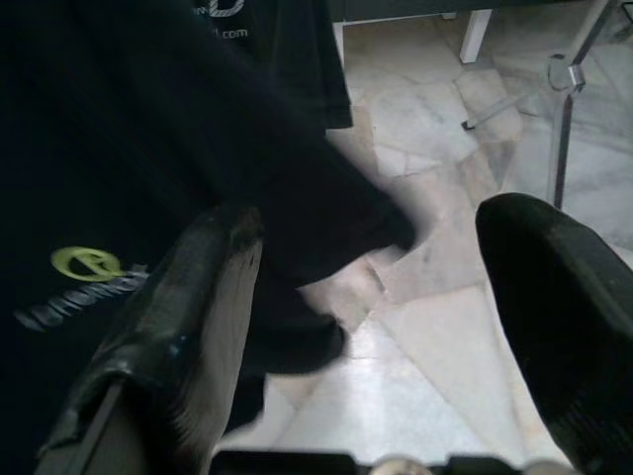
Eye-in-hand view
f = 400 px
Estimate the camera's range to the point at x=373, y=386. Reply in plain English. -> Maybe 734 millimetres.
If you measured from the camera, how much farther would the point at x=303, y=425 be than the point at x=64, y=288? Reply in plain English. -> Just about 477 millimetres.
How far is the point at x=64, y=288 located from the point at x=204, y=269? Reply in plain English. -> About 208 millimetres apart.
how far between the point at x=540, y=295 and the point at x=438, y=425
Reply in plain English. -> Around 721 millimetres, point to point.
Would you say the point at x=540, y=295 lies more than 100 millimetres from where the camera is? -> No.
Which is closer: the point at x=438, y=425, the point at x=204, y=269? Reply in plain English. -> The point at x=204, y=269 is closest.
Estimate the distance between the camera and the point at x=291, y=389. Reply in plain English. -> I'd say 736 millimetres.
